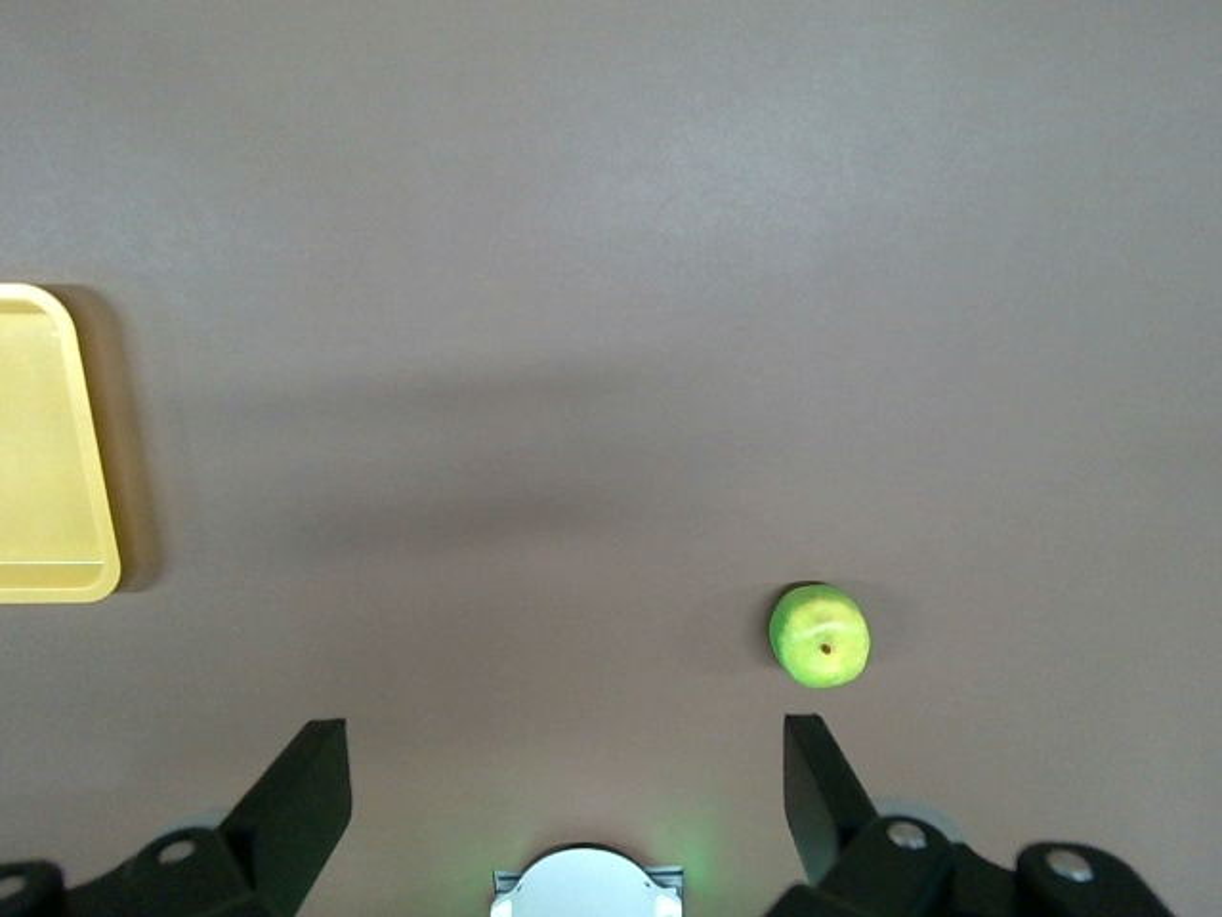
### How far is the apple from where the picture was taken? Reply in plain English.
That's 584 mm.

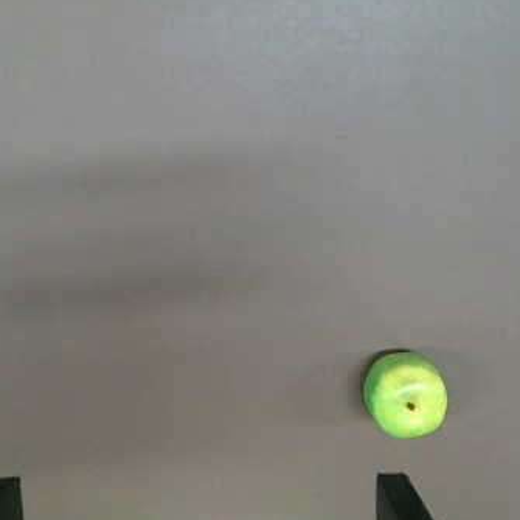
### How far is the apple from where the picture was taken? Reply in plain English.
That's 569 mm.

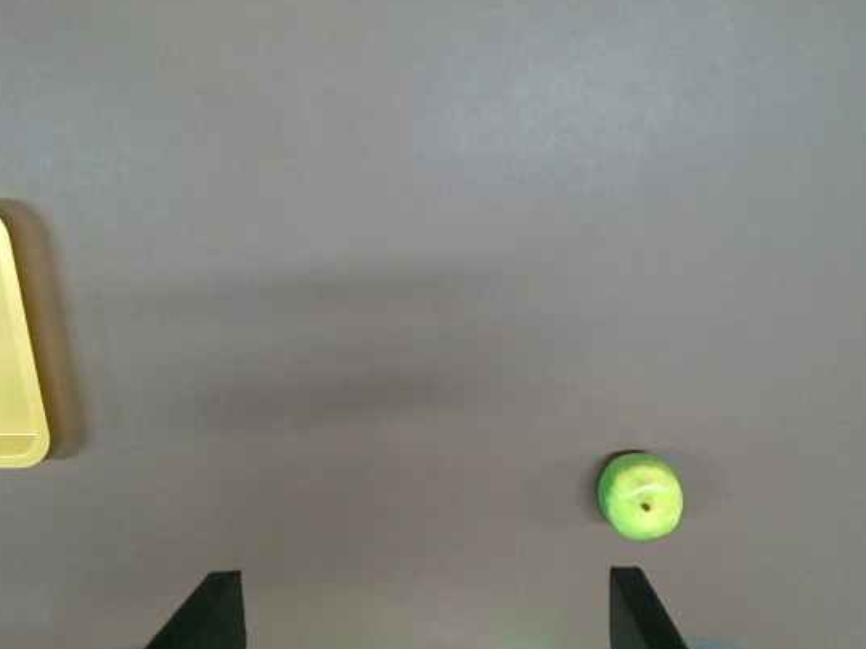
### How far is the apple from where the picture was taken? Reply in plain English.
That's 581 mm.

